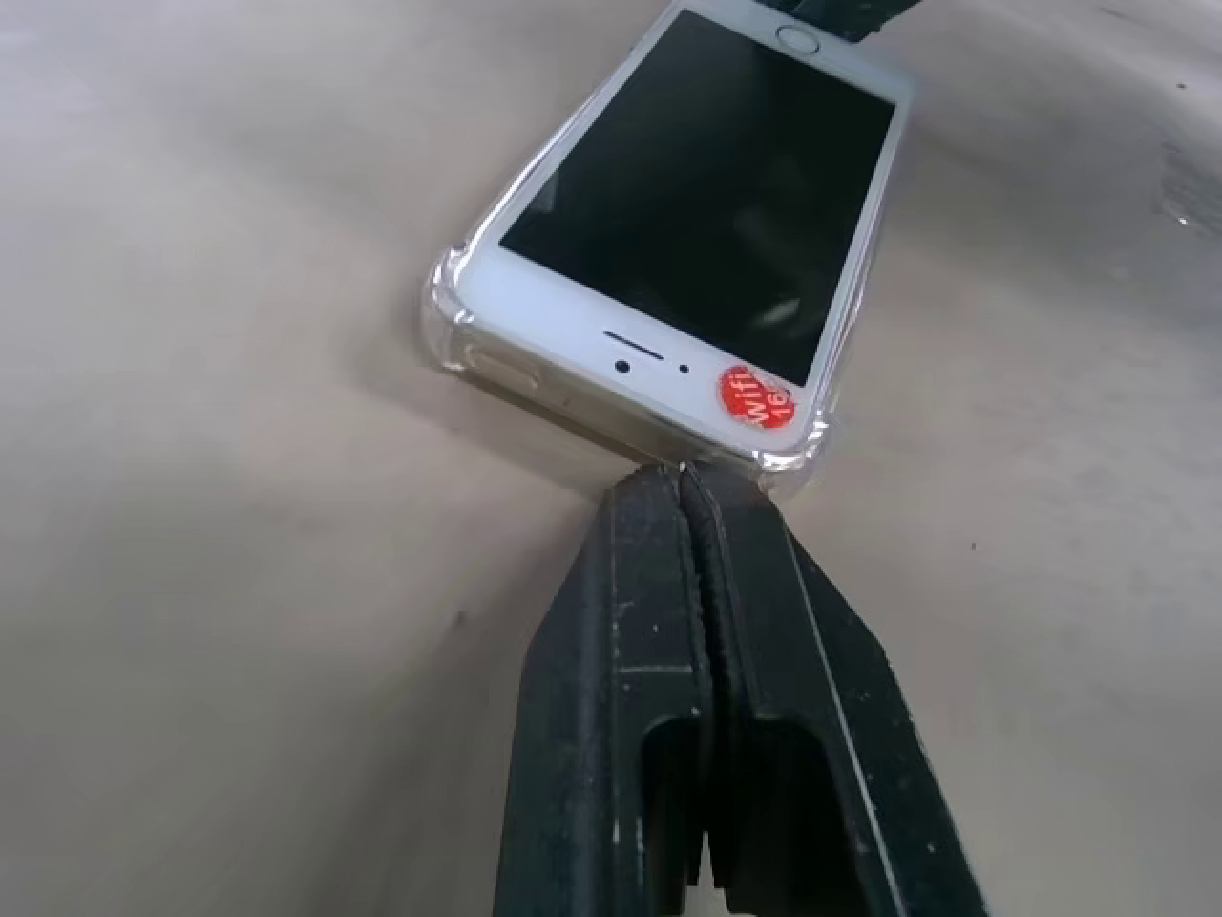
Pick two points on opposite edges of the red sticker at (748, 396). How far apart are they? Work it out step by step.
Physical size ≈ 1.1 cm
Edges: (719, 379), (788, 421)
Apparent size = √((788 − 719)² + (421 − 379)²) = 81 px
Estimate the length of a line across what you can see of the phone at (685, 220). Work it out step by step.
Physical size ≈ 5.7 cm
Edges: (537, 155), (859, 297)
Apparent size = √((859 − 537)² + (297 − 155)²) = 352 px
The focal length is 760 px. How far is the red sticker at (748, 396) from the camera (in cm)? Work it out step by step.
Depth = focal length × physical size ÷ apparent size = 760 × 1.1 ÷ 81 = 10.3 cm
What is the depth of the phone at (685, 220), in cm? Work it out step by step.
Depth = focal length × physical size ÷ apparent size = 760 × 5.7 ÷ 352 = 12.3 cm
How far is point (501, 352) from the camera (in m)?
0.101
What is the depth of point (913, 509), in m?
0.113
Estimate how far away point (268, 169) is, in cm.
11.6
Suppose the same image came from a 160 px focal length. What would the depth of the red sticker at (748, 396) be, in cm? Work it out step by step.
Depth = focal length × physical size ÷ apparent size = 160 × 1.1 ÷ 81 = 2.2 cm
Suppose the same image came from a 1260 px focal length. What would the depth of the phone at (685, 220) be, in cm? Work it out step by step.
Depth = focal length × physical size ÷ apparent size = 1260 × 5.7 ÷ 352 = 20.4 cm
